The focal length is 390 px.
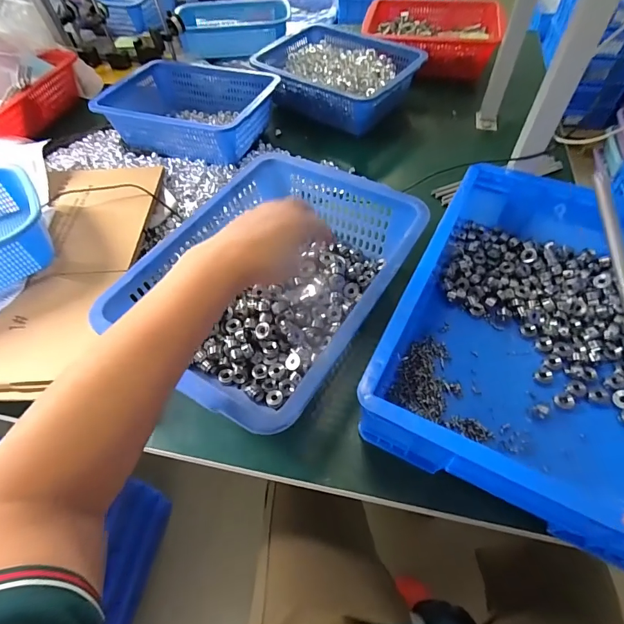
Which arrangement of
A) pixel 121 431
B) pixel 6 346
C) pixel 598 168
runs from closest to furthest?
pixel 121 431 → pixel 6 346 → pixel 598 168

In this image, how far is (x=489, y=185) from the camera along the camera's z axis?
1.834 feet

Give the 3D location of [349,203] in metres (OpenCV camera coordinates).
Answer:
(0.053, -0.154, 0.553)

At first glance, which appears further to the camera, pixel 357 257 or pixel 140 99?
pixel 140 99

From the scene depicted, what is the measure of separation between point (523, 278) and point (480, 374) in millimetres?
163

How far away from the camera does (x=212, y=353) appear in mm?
486

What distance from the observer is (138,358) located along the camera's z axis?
265 millimetres

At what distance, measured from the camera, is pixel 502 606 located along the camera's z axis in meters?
0.666

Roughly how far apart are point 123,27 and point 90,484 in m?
1.263

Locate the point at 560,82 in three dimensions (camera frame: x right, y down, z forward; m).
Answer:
(0.284, -0.262, 0.446)

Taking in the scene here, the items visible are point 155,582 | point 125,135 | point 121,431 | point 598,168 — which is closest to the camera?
point 121,431

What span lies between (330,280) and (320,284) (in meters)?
0.018

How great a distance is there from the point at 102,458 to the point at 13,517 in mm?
50

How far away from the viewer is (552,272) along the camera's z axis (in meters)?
0.534

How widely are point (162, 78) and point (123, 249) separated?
0.528m

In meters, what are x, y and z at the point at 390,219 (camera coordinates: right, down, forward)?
(0.107, -0.125, 0.528)

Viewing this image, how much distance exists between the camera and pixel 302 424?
0.485 m

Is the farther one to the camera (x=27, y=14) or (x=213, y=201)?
(x=27, y=14)

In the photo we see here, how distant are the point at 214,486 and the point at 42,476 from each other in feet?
3.617

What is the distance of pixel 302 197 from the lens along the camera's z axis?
1.897 ft

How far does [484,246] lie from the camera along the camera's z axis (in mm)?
564

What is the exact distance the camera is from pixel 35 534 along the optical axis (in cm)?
21.3

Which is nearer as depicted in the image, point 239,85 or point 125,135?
point 125,135
